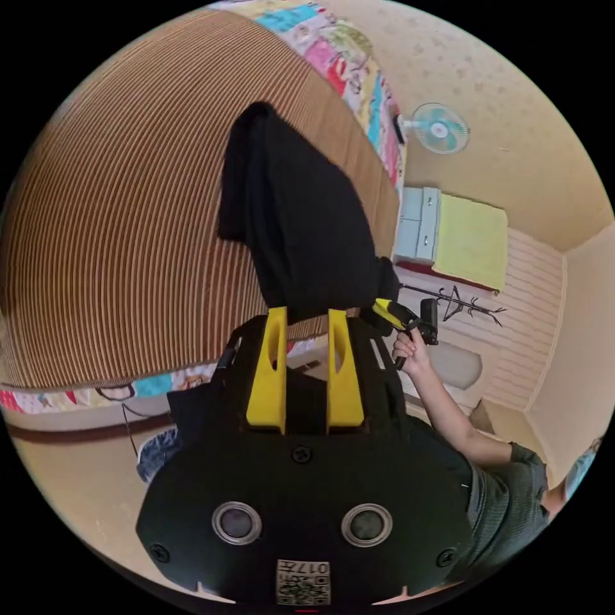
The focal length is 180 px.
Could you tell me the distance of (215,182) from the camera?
0.566 feet

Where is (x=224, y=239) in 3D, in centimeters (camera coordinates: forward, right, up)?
(21.3, -11.5, 10.0)

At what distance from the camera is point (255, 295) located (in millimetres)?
282

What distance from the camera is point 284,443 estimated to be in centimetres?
4.8

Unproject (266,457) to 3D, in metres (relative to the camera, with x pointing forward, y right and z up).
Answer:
(0.044, -0.014, -0.043)

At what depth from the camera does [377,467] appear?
1.60 inches

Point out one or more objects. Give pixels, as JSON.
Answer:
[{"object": "black fabric pants", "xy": [298, 218]}, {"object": "pale blue wall fan", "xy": [440, 130]}, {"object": "colourful patchwork quilt", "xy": [332, 45]}, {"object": "brown-and-tan striped ribbed mat", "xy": [109, 223]}]

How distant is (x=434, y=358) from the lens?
62.81 inches

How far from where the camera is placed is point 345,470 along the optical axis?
0.041 metres

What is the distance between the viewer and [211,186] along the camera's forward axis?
172 mm

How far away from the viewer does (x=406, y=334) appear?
38.0cm

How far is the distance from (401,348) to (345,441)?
388 millimetres

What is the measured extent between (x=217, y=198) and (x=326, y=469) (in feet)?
0.888
